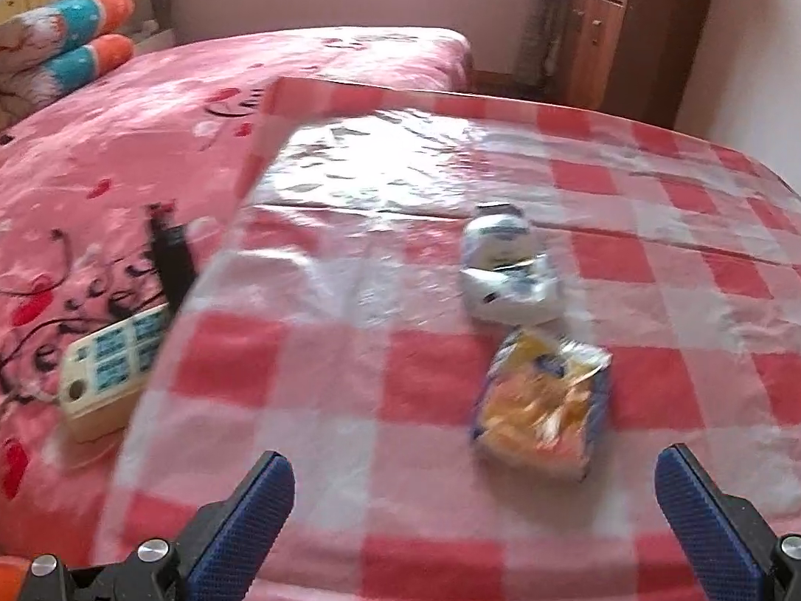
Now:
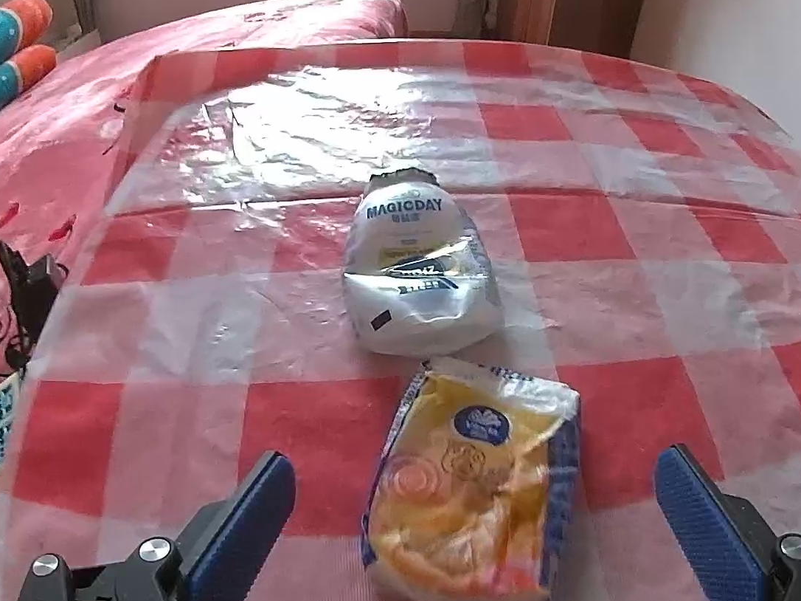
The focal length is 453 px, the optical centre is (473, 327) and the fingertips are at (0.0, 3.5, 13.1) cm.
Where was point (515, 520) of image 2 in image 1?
[569, 418]
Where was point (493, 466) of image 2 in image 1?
[557, 388]
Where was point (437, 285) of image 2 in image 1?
[525, 281]
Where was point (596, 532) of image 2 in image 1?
[617, 442]
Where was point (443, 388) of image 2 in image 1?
[530, 340]
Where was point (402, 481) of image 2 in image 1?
[502, 389]
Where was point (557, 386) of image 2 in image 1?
[597, 350]
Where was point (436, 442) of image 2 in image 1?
[523, 371]
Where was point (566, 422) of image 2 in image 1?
[602, 369]
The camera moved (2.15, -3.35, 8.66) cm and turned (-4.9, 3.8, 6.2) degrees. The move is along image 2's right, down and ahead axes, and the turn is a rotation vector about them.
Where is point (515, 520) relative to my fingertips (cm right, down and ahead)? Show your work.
In image 1: (569, 418)
Lens distortion: small
Corrected for the turn = (569, 418) rotated by (4.9, -3.8, -6.2) degrees = (544, 369)
Parallax in y = 369 − 520 = -151 px
Pixels from centre = 369 − 327 = 42 px
Depth = (focal length × move down − pixels from centre × move ahead) / parallax = (453 × (-3.35) − 42 × 8.66) / (-151) = (-1517.55 − 363.72) / (-151) = -1881.27 / (-151) = 12.5 cm
Right of the camera ≈ 1.2 cm
Down from the camera ≈ 5.7 cm
Offset = (right, down, depth) − fingertips = (1.2, 5.7, 12.5) − (0.0, 3.5, 13.1) = (1.2, 2.2, -0.6) cm
Between the fingers? no
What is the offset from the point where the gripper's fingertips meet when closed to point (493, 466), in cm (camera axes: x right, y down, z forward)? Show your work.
In image 1: (557, 388)
Lens distortion: small
Corrected for the turn = (557, 388) rotated by (4.9, -3.8, -6.2) degrees = (530, 341)
Parallax in y = 341 − 466 = -125 px
Pixels from centre = 341 − 327 = 14 px
Depth = (focal length × move down − pixels from centre × move ahead) / parallax = (453 × (-3.35) − 14 × 8.66) / (-125) = (-1517.55 − 121.24) / (-125) = -1638.79 / (-125) = 13.1 cm
Right of the camera ≈ 0.6 cm
Down from the camera ≈ 4.2 cm
Offset = (right, down, depth) − fingertips = (0.6, 4.2, 13.1) − (0.0, 3.5, 13.1) = (0.6, 0.7, 0.0) cm
Between the fingers? yes
